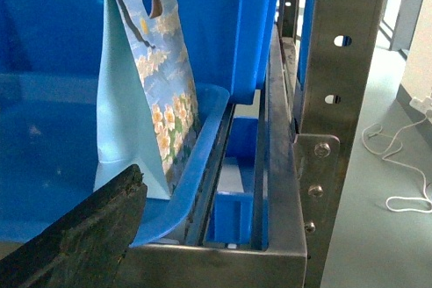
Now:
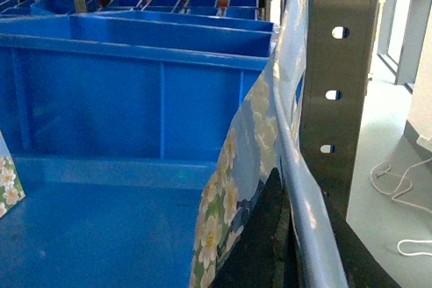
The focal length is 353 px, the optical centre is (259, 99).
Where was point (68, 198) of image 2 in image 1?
[48, 114]
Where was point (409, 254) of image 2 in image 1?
[397, 210]
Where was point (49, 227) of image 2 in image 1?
[25, 138]
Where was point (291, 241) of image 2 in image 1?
on the gripper
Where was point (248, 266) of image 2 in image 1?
on the gripper
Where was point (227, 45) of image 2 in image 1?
out of view
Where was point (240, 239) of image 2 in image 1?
on the gripper
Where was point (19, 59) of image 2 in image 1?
out of view
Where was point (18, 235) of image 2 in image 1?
out of view
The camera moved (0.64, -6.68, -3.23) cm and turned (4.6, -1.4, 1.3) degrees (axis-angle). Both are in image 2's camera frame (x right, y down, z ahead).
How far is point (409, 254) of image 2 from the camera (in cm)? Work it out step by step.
In image 1: (397, 210)
Lens distortion: small
Corrected for the turn = (397, 210) rotated by (-4.6, 1.4, -1.3) degrees = (414, 240)
Parallax in y = 240 - 254 = -14 px
Pixels from centre = 240 - 99 = 141 px
Depth = (focal length · move down - pixels from centre · move ahead) / parallax = (353 · (-6.68) - 141 · (-3.23)) / (-14) = (-2358.04 - (-455.43)) / (-14) = -1902.61 / (-14) = 135.9 cm
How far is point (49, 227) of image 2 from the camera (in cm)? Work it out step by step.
In image 1: (25, 138)
Lens distortion: small
Corrected for the turn = (25, 138) rotated by (-4.6, 1.4, -1.3) degrees = (36, 171)
Parallax in y = 171 - 227 = -56 px
Pixels from centre = 171 - 99 = 72 px
Depth = (focal length · move down - pixels from centre · move ahead) / parallax = (353 · (-6.68) - 72 · (-3.23)) / (-56) = (-2358.04 - (-232.56)) / (-56) = -2125.48 / (-56) = 38.0 cm
